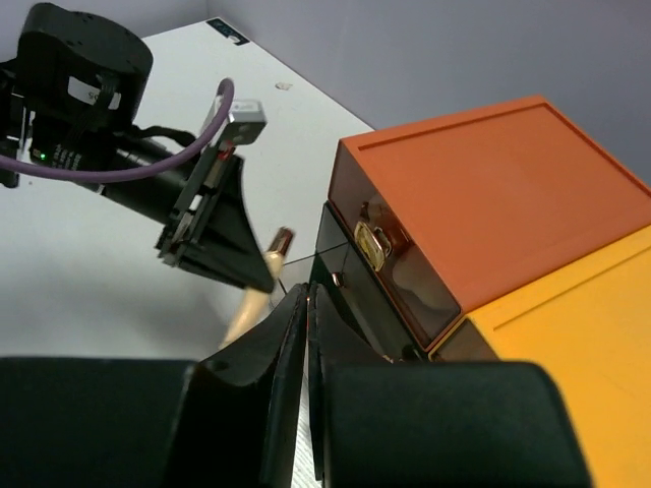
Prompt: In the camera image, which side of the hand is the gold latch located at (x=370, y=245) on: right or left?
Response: right

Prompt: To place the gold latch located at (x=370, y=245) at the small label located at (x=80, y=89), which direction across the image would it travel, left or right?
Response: left

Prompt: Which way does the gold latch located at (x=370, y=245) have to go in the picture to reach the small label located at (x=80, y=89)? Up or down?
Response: up

